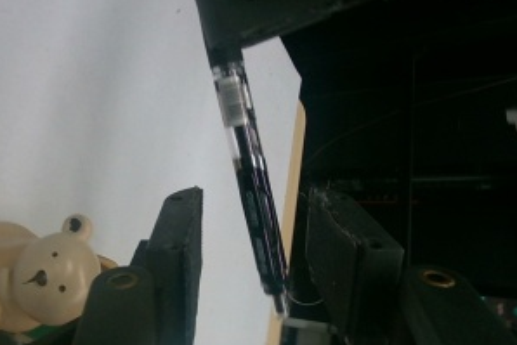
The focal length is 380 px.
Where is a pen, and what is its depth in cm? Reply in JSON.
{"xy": [226, 58], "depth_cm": 12.5}
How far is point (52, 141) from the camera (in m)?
0.223
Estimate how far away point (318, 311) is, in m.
1.678
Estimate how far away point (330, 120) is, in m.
1.454
